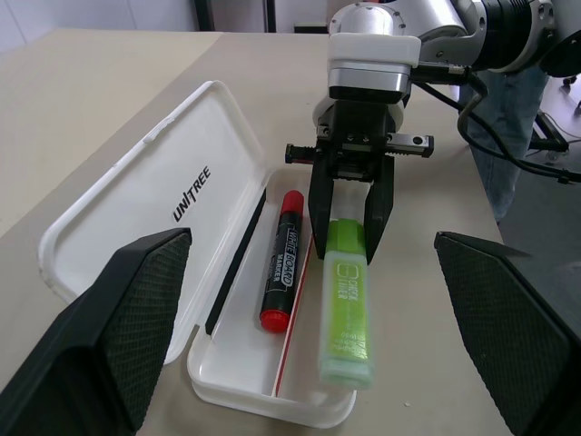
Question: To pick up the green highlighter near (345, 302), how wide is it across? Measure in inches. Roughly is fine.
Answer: It's about 1 in across.

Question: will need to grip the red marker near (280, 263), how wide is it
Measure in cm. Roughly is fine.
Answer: 2 cm

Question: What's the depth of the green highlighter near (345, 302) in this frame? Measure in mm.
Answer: 189 mm or so.

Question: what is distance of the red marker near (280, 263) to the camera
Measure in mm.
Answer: That's 236 mm.

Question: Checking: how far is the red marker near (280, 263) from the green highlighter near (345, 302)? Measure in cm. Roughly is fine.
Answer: Roughly 6 cm.

